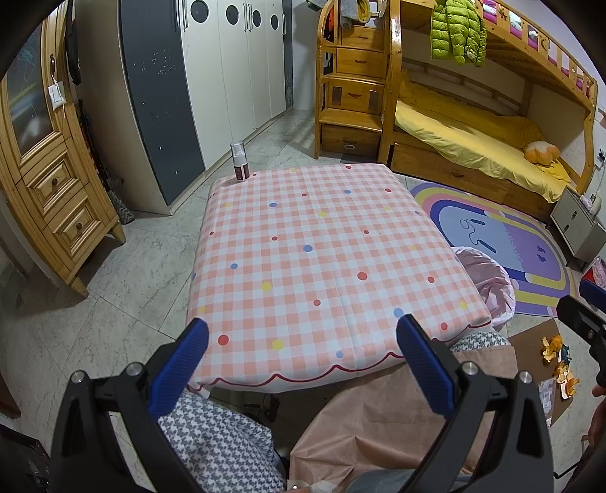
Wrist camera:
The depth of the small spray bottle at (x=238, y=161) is 494 millimeters.
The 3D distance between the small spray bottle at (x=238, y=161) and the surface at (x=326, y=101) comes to 1393 millimeters.
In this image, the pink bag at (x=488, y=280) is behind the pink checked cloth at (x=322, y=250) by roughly 186 millimeters.
